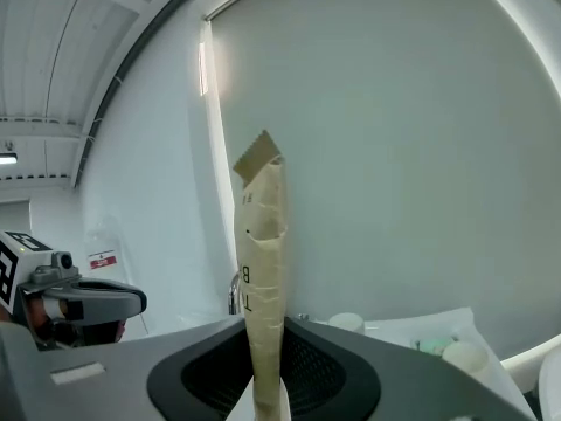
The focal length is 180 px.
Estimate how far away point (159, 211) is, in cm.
72.3
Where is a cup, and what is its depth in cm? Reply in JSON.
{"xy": [343, 321], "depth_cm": 35.8}
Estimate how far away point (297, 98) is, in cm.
54.0
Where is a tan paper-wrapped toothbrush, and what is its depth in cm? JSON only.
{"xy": [260, 254], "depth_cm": 7.4}
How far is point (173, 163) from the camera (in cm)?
63.7
